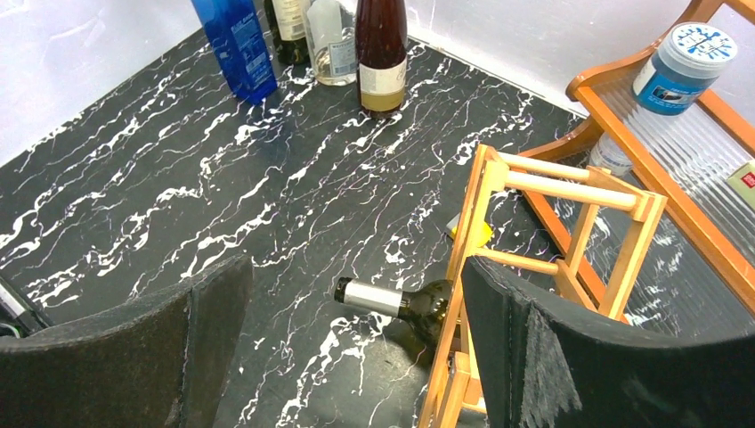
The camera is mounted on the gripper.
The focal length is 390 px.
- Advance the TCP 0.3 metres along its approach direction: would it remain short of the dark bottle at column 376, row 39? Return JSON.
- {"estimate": true}
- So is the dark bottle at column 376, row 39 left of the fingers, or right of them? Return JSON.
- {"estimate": "right"}
